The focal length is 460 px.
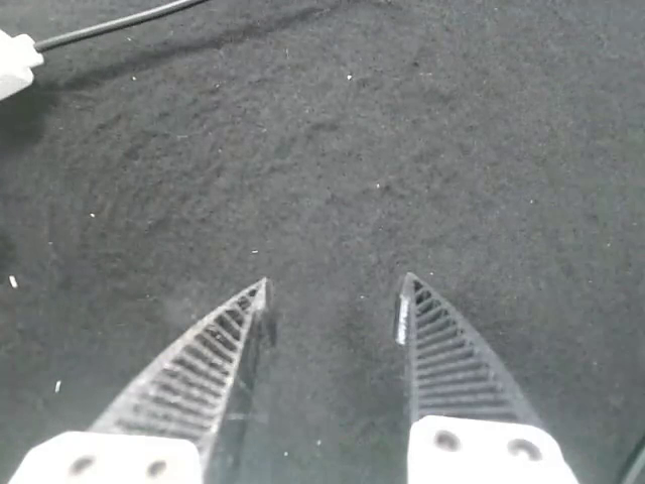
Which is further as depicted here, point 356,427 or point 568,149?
point 568,149

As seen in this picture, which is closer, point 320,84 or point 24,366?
point 24,366

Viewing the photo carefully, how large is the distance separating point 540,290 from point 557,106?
74 mm

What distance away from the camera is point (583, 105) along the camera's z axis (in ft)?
0.591

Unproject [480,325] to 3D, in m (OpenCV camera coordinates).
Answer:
(0.057, 0.031, 0.160)

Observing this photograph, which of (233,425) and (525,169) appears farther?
(525,169)

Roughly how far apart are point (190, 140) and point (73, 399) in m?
0.098

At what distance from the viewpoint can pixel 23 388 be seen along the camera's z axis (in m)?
0.152

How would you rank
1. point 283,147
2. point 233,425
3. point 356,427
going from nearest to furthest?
point 233,425 < point 356,427 < point 283,147

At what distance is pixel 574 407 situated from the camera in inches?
6.06

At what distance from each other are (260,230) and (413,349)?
8.1cm

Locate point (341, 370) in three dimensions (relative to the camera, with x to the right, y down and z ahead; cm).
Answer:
(0.8, 4.6, 15.5)

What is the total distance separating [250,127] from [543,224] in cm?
11.5

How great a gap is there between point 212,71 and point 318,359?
0.117m

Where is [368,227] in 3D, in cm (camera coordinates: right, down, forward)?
(1.9, -0.3, 16.7)

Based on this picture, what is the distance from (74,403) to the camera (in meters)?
0.151

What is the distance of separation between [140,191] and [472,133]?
0.126 m

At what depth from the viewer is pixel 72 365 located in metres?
0.154

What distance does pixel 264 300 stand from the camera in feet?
0.383

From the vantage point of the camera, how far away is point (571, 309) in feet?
0.531

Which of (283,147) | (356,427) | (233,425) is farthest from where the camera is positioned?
(283,147)

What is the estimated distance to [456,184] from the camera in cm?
17.1

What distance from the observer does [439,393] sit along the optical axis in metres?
0.090
